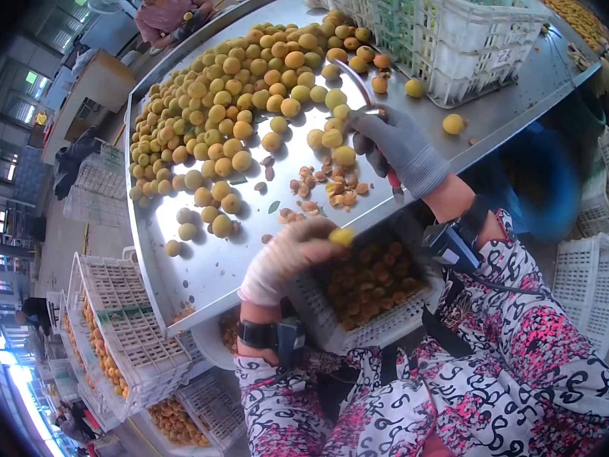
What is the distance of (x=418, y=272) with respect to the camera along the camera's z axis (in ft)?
2.179

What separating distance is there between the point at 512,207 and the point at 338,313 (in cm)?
60.6

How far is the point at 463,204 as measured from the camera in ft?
0.659

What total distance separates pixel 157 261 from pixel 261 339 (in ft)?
1.404

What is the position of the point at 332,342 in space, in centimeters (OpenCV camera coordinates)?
(6.9, 29.7, 55.2)

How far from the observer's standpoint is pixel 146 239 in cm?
54.4

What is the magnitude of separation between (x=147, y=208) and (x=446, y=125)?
2.549 feet

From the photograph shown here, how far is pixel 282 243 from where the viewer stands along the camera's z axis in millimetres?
290

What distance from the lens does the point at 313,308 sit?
0.589 metres

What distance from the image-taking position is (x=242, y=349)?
0.292 m

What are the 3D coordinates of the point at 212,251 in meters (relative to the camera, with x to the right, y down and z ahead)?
(-0.208, 0.050, 0.496)

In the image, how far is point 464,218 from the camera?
0.200 m

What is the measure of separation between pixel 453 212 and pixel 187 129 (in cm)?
61.7

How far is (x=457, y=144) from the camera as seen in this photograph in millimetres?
373

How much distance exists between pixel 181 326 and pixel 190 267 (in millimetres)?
143

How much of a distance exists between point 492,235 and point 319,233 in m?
0.218

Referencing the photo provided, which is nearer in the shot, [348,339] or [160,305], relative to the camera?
[160,305]

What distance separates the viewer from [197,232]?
509 mm

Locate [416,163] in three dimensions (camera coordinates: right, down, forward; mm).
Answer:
(108, -64, 202)
